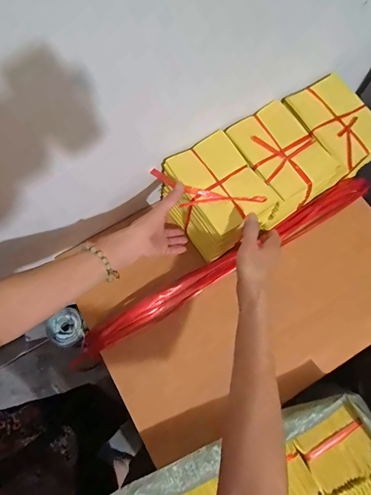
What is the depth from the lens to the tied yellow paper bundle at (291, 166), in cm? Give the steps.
Opposite edges: (255, 113), (312, 199)
Actual size across the view ≈ 19.0 cm
Size in the image = √((312 − 255)² + (199 − 113)²) = 103 px
Focal length ≈ 320 px
Distance from the camera = focal length × actual size / size in the image = 320 × 19.0 / 103 = 59.0 cm
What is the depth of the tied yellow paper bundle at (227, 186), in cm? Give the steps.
Opposite edges: (171, 155), (238, 241)
Actual size across the view ≈ 19.5 cm
Size in the image = √((238 − 171)² + (241 − 155)²) = 109 px
Distance from the camera = focal length × actual size / size in the image = 320 × 19.5 / 109 = 57.2 cm
